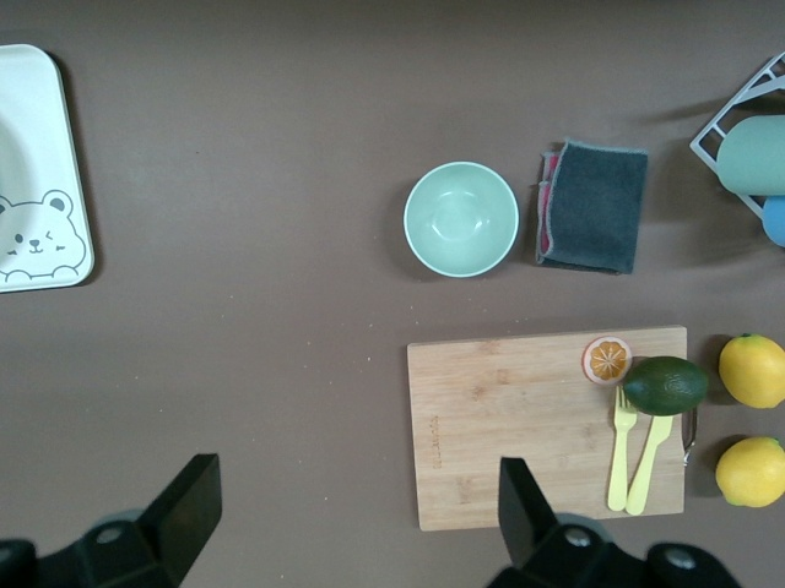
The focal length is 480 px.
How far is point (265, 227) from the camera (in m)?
0.552
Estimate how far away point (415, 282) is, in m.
0.560
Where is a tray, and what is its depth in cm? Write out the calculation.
Pixel: (38, 170)
Edges: (47, 54), (47, 288)
Size in the image = 288 - 54 = 234 px
True size ≈ 26.2 cm
Depth = focal length * true size / size in the image = 480 * 26.2 / 234 = 53.7 cm
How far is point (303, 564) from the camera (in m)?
0.610
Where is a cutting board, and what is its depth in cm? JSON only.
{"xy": [515, 430], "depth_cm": 56.8}
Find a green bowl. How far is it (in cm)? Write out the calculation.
Pixel: (461, 219)
Edges: (461, 162), (461, 277)
Size in the image = 277 - 162 = 115 px
True size ≈ 12.1 cm
Depth = focal length * true size / size in the image = 480 * 12.1 / 115 = 50.5 cm
